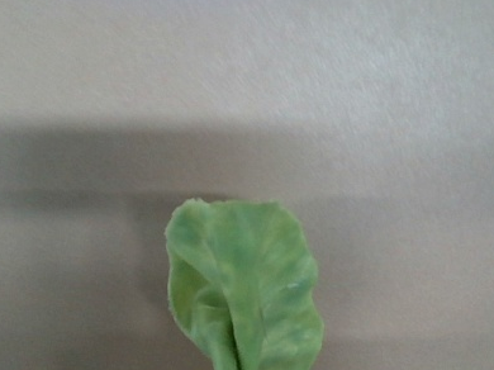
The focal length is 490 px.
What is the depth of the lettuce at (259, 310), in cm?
15.1
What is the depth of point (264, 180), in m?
0.175
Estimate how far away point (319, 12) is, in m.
0.165
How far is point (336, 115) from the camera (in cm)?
17.2
